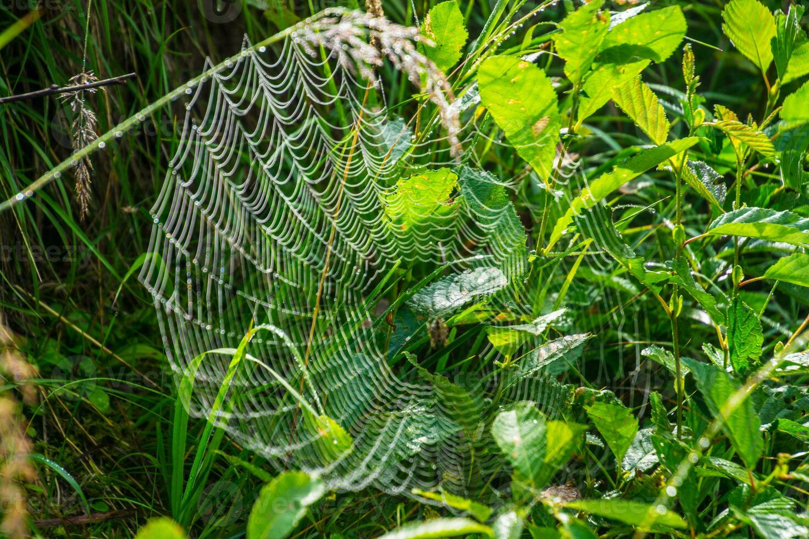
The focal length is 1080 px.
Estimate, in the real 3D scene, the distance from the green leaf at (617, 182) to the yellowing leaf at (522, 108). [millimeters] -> About 64 millimetres
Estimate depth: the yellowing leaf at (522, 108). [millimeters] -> About 579 millimetres
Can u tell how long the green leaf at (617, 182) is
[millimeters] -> About 100 millimetres
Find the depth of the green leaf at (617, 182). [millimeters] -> About 574 millimetres
